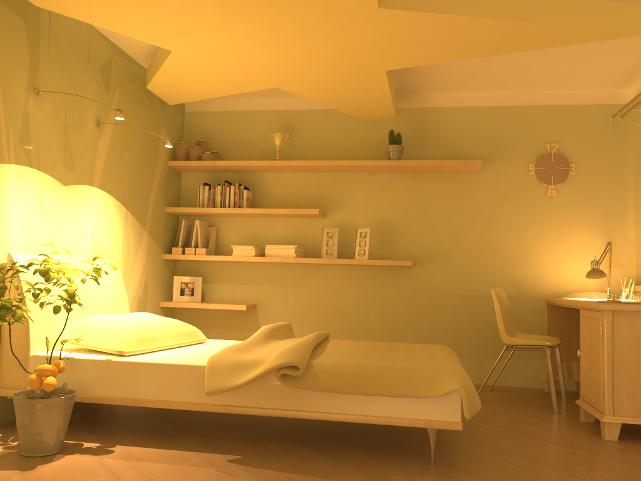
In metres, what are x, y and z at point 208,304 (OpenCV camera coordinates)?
(-0.93, 0.53, 4.60)

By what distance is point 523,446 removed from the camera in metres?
2.79

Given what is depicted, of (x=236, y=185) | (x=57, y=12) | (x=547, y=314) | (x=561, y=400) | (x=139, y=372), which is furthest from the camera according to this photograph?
(x=236, y=185)

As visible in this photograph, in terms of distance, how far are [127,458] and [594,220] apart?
3.82 meters

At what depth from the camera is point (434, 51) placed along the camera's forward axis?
3235mm

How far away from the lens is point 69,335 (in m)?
2.92

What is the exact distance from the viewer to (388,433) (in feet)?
9.71

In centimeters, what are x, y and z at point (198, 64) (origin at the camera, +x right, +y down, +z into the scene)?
(-78, -113, 356)

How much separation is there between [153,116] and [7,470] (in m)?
2.95

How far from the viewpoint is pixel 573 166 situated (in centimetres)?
450

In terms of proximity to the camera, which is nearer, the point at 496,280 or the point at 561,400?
the point at 561,400

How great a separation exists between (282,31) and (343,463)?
223cm

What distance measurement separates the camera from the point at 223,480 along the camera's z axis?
7.20 feet

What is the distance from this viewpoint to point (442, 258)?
4617 mm

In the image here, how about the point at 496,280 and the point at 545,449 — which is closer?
the point at 545,449

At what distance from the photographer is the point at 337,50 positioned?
10.7 feet

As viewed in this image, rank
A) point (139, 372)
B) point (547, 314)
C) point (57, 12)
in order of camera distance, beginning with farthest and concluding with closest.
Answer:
1. point (547, 314)
2. point (57, 12)
3. point (139, 372)

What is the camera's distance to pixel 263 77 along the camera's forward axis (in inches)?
148

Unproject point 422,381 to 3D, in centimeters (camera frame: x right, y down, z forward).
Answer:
(44, 61, 241)

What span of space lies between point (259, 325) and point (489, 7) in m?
3.10

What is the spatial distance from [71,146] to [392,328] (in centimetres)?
279

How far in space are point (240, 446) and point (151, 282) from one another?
7.27 feet

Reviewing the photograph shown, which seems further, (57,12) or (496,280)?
(496,280)
